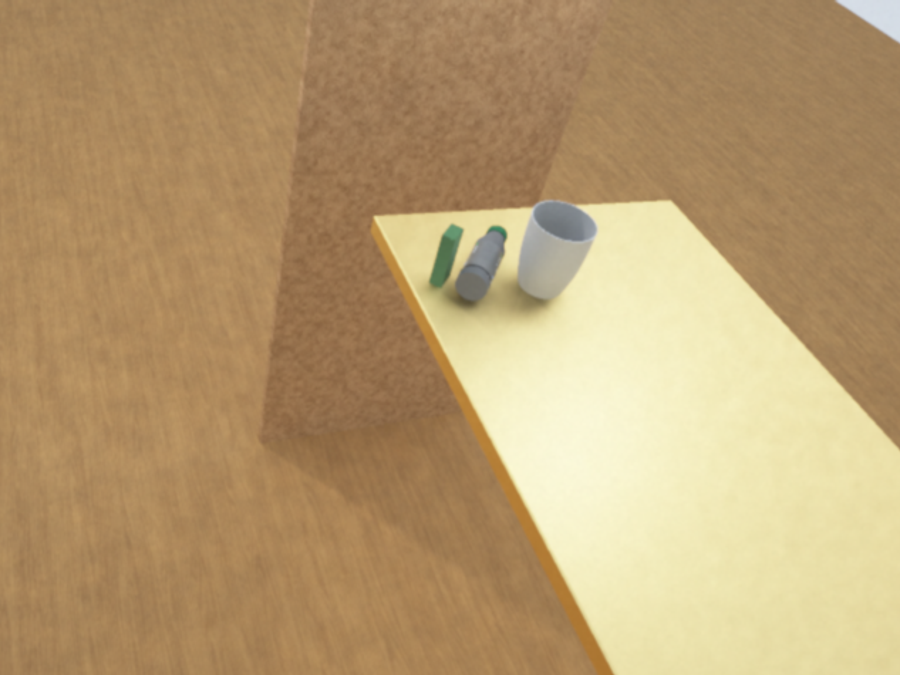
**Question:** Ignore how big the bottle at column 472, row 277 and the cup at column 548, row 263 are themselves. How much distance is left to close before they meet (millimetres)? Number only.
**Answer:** 20

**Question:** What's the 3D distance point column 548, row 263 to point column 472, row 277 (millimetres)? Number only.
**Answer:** 97

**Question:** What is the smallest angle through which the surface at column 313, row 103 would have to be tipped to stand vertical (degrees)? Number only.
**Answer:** 0

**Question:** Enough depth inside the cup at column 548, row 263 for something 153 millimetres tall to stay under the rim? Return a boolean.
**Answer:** false

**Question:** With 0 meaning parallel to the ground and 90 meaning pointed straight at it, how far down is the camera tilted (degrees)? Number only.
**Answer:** 41

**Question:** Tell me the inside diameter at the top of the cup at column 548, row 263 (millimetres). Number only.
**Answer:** 84

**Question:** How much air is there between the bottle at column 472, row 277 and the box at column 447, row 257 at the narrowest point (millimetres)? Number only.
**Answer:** 12

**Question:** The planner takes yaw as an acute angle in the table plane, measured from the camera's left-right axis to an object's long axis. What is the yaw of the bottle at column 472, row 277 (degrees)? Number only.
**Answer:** 72

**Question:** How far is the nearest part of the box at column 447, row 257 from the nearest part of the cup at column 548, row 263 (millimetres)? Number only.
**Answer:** 83

